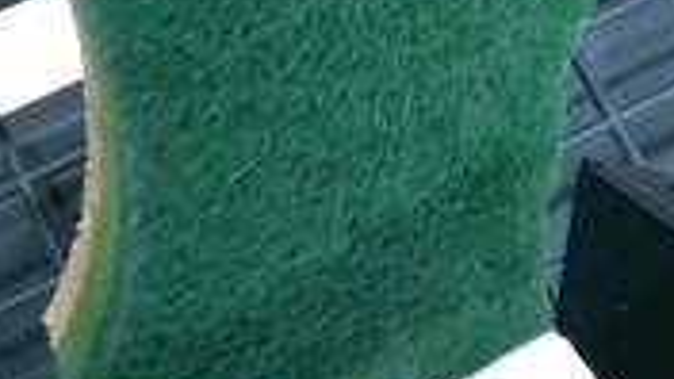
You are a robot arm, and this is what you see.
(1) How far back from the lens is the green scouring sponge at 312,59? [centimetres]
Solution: 9.4 cm
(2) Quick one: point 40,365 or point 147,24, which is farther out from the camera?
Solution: Point 40,365
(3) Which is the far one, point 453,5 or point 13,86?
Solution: Point 13,86
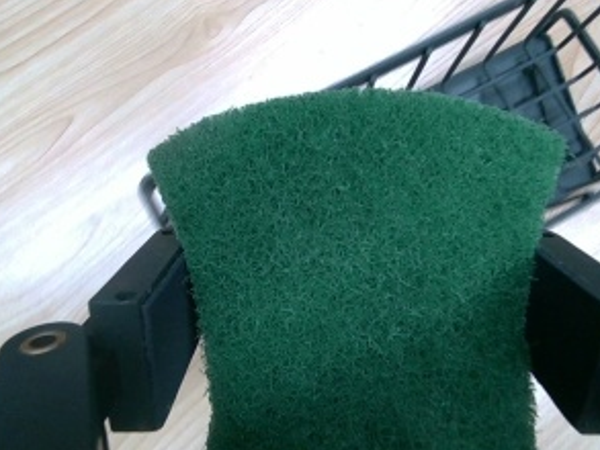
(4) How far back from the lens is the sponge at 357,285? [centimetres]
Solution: 7.3 cm
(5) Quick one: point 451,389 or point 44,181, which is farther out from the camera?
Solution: Point 44,181
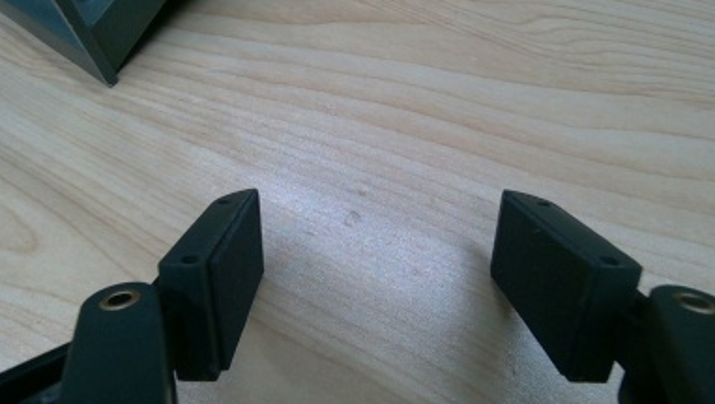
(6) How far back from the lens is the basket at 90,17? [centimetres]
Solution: 12.0 cm
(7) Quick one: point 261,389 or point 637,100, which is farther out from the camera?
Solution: Point 637,100
